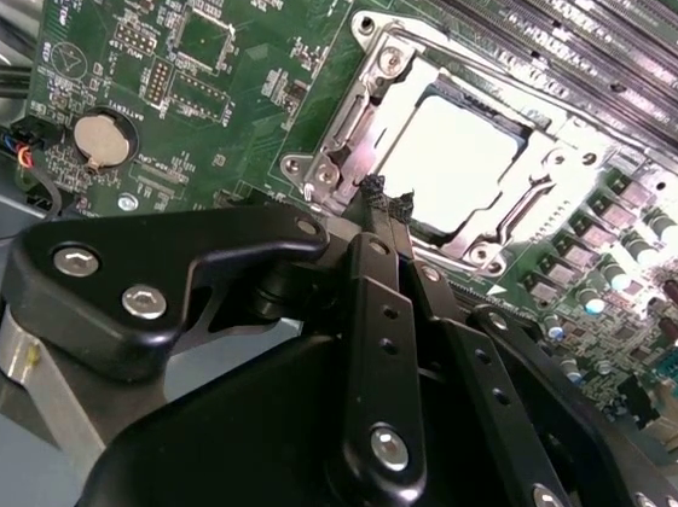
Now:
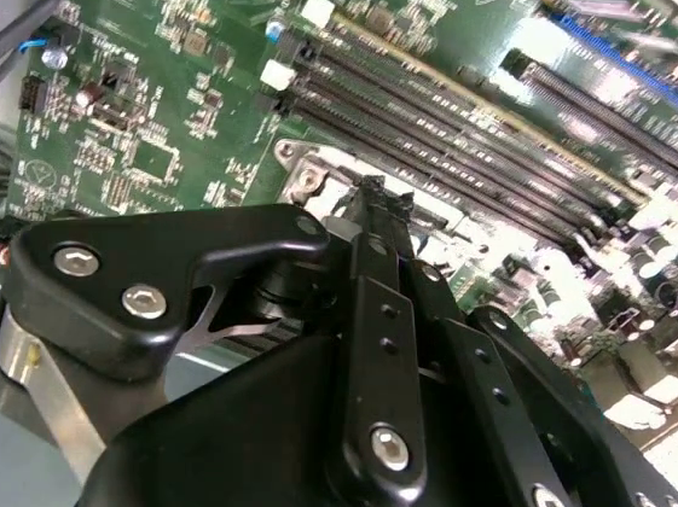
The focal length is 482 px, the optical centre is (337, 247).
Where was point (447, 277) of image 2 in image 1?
[545, 193]
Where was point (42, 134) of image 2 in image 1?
[74, 5]
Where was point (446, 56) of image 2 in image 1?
out of view
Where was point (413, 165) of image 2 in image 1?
[519, 44]
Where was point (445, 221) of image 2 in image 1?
[548, 121]
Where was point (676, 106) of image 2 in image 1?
out of view
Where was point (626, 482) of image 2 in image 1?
on the gripper
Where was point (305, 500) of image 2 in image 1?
on the gripper
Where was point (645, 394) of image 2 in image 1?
out of view
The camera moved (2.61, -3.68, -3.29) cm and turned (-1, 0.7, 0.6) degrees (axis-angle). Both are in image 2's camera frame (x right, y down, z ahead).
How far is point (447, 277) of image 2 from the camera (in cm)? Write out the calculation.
Match in image 1: (545, 193)
Lens distortion: small
Without the rotation = (545, 193) rotated by (1, -0.7, -0.6) degrees = (538, 183)
Parallax in y = 183 - 277 = -94 px
Pixels from centre = 183 - 247 = -64 px
Depth = (focal length × move down - pixels from centre × move ahead) / parallax = (482 × (-3.68) - (-64) × (-3.29)) / (-94) = (-1773.76 - 210.56) / (-94) = -1984.32 / (-94) = 21.1 cm
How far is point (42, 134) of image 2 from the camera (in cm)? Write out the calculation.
Match in image 1: (74, 5)
Lens distortion: small
Without the rotation = (74, 5) rotated by (1, -0.7, -0.6) degrees = (61, -4)
Parallax in y = -4 - 134 = -138 px
Pixels from centre = -4 - 247 = -251 px
Depth = (focal length × move down - pixels from centre × move ahead) / parallax = (482 × (-3.68) - (-251) × (-3.29)) / (-138) = (-1773.76 - 825.79) / (-138) = -2599.55 / (-138) = 18.8 cm
